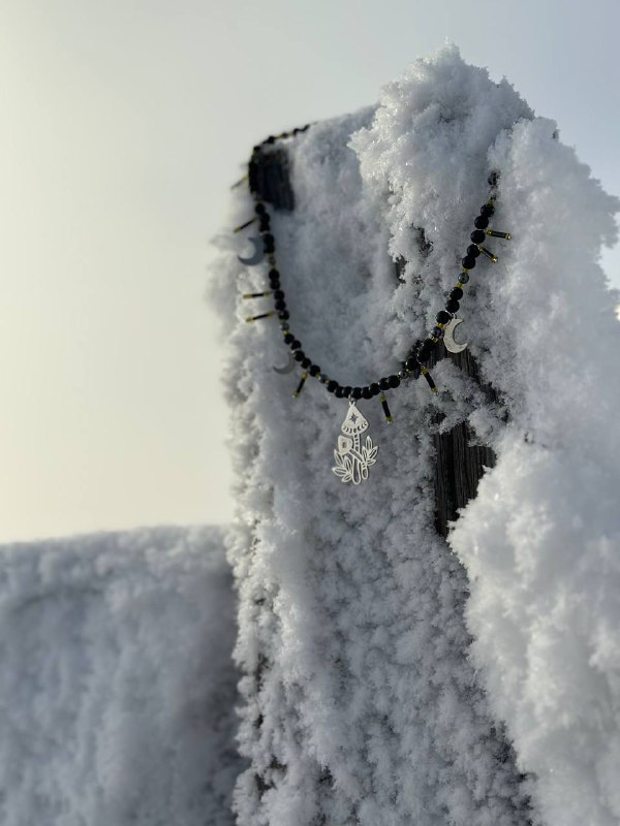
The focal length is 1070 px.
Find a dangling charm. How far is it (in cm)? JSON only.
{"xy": [352, 448], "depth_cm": 45.8}
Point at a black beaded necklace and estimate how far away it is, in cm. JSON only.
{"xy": [419, 353], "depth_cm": 43.2}
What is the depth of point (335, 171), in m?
0.483
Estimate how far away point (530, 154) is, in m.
0.391
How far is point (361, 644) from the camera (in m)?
0.454
